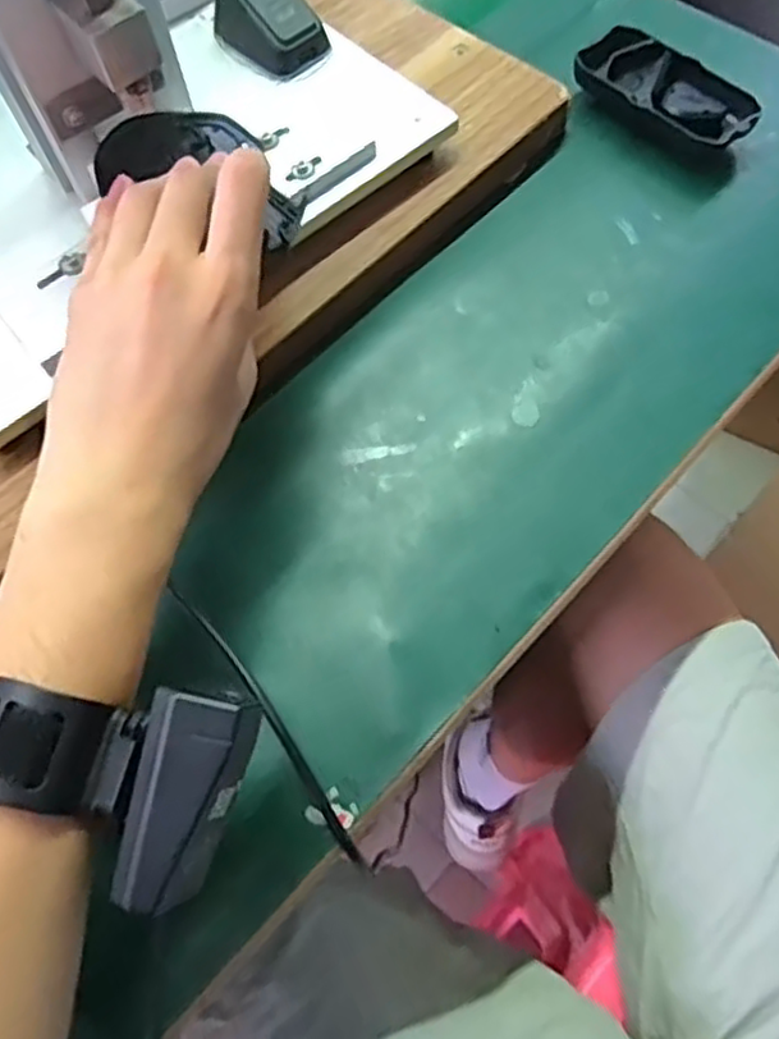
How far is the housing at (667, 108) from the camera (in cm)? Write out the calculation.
Opposite edges: (585, 46), (738, 142)
Actual size ≈ 10.9 cm
Size in pixels = √((738 − 585)² + (142 − 46)²) = 181 px
Focal length ≈ 800 px
Distance from the camera = focal length × actual size ÷ size in pixels = 800 × 10.9 ÷ 181 = 48.2 cm
